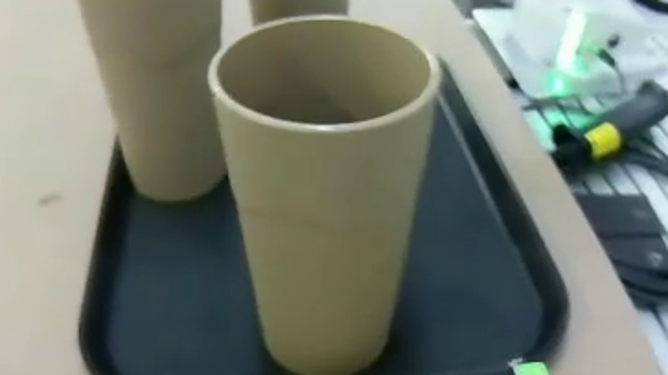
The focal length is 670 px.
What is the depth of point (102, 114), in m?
0.52
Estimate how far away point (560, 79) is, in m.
0.79
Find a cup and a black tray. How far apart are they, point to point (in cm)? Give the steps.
Cup: at (321, 100), depth ≈ 29.8 cm
Black tray: at (166, 326), depth ≈ 35.3 cm
Gap across the image ≈ 14.1 cm
Depth gap = 35.3 − 29.8 = 5.5 cm
Straight-line distance = √(gap across the image² + depth gap²) = √(14.1² + 5.5²) = 15.1 cm
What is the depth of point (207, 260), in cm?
39.3
